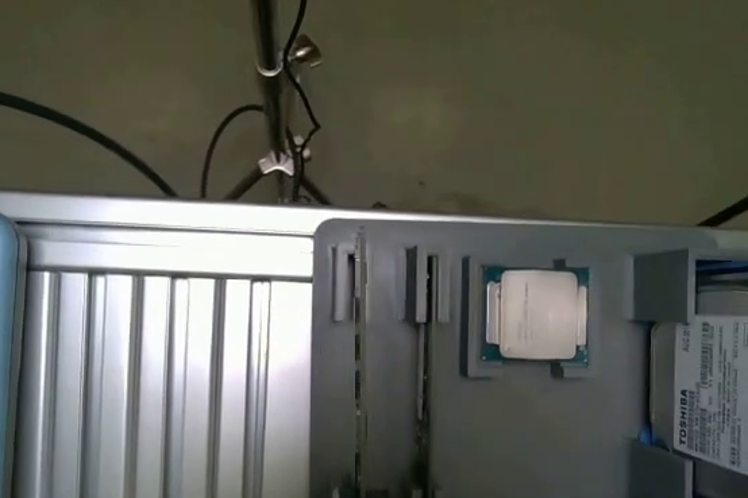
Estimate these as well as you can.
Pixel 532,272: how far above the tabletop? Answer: 2.4 centimeters
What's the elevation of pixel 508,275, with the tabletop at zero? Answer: 2.3 centimeters
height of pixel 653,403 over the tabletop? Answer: 2.0 centimeters
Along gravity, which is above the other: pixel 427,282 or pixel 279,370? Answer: pixel 427,282
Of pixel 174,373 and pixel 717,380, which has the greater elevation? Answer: pixel 717,380
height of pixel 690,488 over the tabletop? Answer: 4.9 centimeters
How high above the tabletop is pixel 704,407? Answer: 5.3 centimeters
